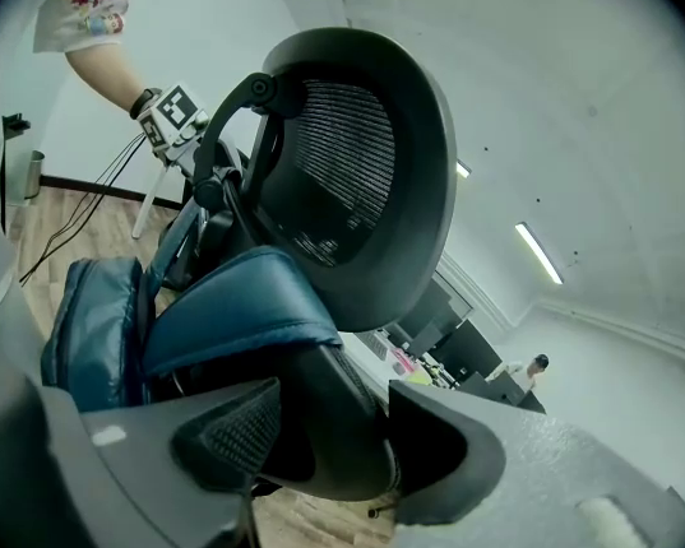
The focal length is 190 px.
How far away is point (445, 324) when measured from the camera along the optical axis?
1299 mm

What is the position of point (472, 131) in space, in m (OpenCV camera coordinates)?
(1.748, -1.937, 2.022)

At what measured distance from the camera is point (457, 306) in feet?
11.804

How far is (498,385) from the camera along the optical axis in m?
1.194

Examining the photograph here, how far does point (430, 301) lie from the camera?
929 millimetres

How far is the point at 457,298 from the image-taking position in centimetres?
359.2

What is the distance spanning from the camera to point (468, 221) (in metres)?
3.180

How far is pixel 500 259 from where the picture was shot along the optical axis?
3.092 m

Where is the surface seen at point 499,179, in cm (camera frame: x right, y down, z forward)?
(231.1, -143.8, 228.3)

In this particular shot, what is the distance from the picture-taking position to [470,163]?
251.2 cm

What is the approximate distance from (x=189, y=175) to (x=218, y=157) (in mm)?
72

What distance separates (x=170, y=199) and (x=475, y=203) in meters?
4.566

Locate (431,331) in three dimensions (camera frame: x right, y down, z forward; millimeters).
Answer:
(589, 373, 1167)

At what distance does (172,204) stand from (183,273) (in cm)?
169.1

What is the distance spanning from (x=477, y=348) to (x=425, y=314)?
0.751 meters

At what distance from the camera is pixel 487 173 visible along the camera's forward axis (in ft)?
7.835
